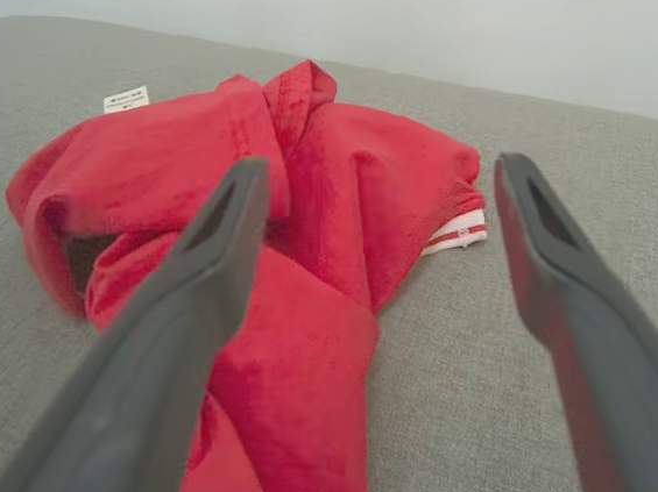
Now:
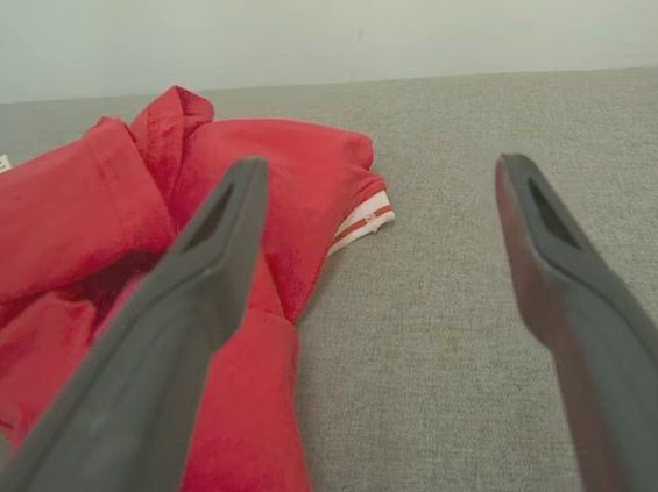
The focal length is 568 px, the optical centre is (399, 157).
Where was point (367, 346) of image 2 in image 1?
[437, 357]
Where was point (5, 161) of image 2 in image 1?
[144, 92]
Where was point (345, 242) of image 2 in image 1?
[434, 249]
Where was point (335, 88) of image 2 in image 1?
[450, 90]
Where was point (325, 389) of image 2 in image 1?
[390, 387]
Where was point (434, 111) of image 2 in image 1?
[545, 137]
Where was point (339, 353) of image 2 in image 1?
[409, 356]
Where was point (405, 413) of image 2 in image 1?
[461, 434]
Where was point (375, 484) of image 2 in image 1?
out of view
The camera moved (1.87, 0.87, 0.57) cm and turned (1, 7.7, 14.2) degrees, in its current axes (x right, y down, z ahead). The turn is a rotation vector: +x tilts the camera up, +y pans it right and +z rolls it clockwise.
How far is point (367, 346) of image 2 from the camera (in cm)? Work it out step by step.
Same point in image 1: (437, 357)
Lens distortion: small
Corrected for the turn = (437, 357) rotated by (-1, -7.7, -14.2) degrees = (411, 361)
Shift in x = 411 - 367 = 44 px
Pixels from centre = 411 - 399 = 12 px
Depth = (focal length * move right - pixels from centre * move ahead) / shift = (568 * 1.87 - 12 * 0.57) / 44 = (1062.16 - 6.84) / 44 = 1055.32 / 44 = 24.0 cm
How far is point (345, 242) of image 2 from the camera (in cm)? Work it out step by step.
Same point in image 1: (434, 249)
Lens distortion: small
Corrected for the turn = (434, 249) rotated by (-1, -7.7, -14.2) degrees = (381, 257)
Shift in x = 381 - 345 = 36 px
Pixels from centre = 381 - 399 = -18 px
Depth = (focal length * move right - pixels from centre * move ahead) / shift = (568 * 1.87 - (-18) * 0.57) / 36 = (1062.16 - (-10.26)) / 36 = 1072.42 / 36 = 29.8 cm
